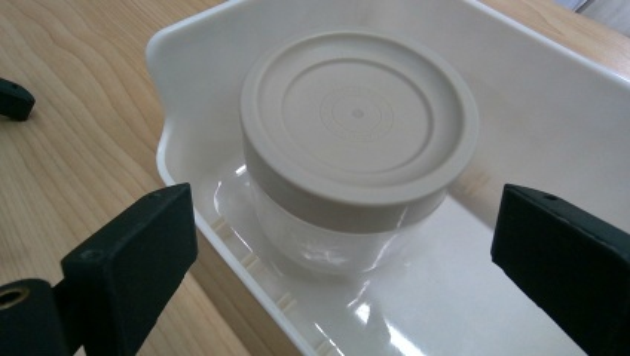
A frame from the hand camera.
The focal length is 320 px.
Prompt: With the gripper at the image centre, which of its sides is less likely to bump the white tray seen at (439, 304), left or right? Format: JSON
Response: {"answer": "left"}

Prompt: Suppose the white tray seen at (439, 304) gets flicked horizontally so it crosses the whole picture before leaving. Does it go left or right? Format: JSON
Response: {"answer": "left"}

